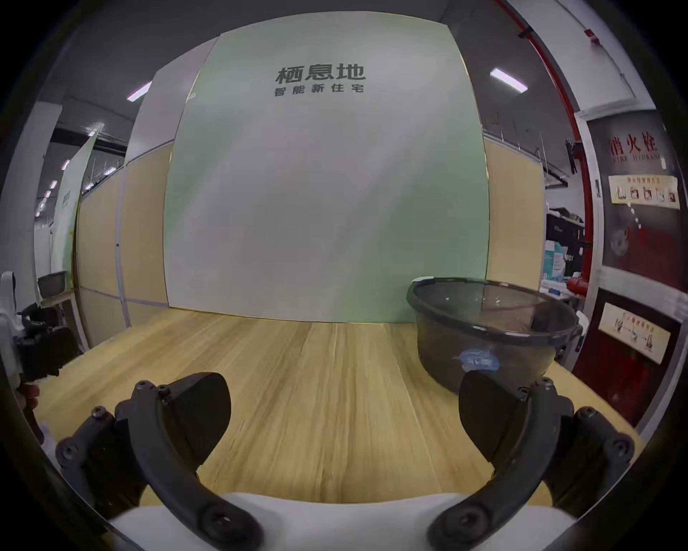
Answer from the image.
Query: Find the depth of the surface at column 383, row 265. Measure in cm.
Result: The camera is 56.5 cm from the surface at column 383, row 265.
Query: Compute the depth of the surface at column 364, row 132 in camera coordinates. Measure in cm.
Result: Somewhere near 50.2 cm.
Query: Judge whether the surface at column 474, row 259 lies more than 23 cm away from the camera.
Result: Yes
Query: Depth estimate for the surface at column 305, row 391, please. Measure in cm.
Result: Roughly 30.4 cm.
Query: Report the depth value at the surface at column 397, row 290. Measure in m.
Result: Approximately 0.576 m.
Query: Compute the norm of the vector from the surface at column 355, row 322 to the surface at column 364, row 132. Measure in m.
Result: Estimated: 0.567 m.
